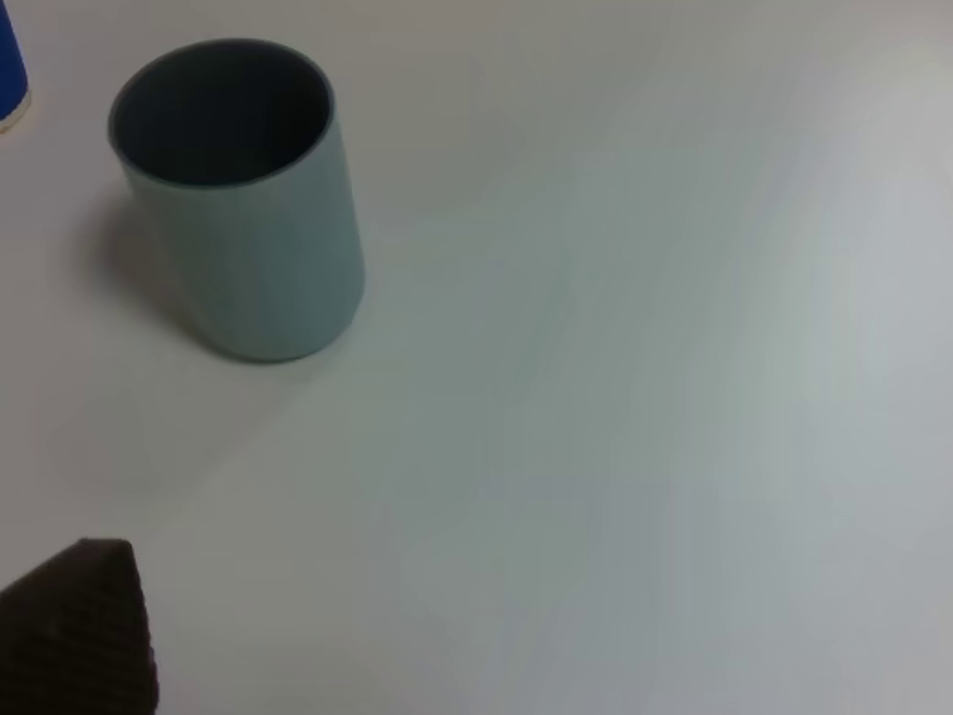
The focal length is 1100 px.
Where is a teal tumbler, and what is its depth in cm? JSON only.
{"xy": [248, 198], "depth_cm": 31.3}
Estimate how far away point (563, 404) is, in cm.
39.0
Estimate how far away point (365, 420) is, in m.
0.383
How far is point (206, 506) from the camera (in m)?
0.360
